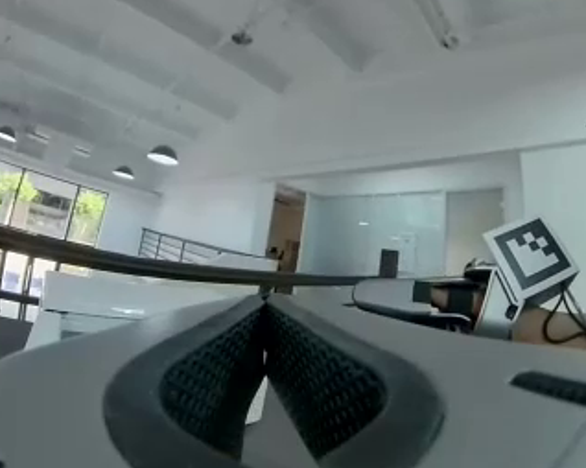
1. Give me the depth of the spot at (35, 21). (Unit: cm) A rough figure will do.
238 cm.
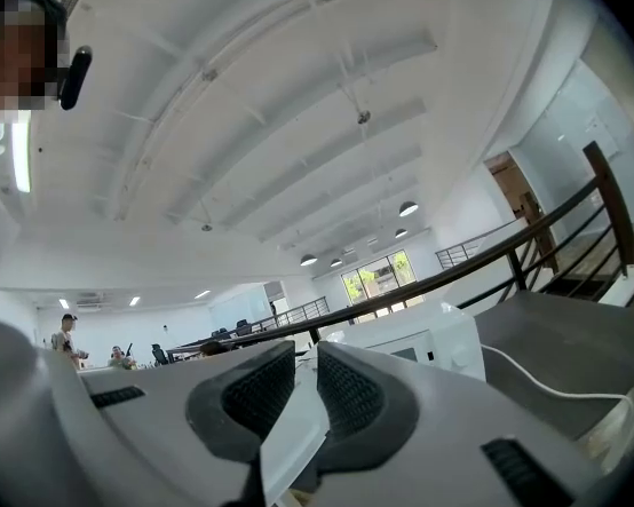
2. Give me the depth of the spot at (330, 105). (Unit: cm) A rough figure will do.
245 cm.
